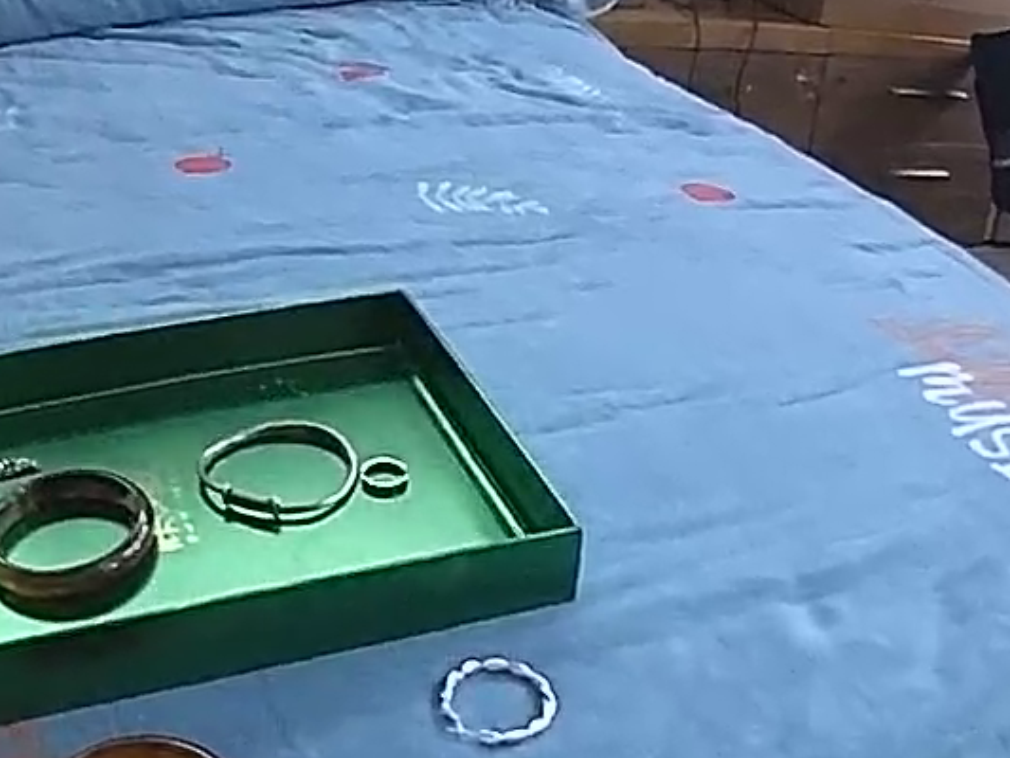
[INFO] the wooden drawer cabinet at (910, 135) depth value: 193.4 cm
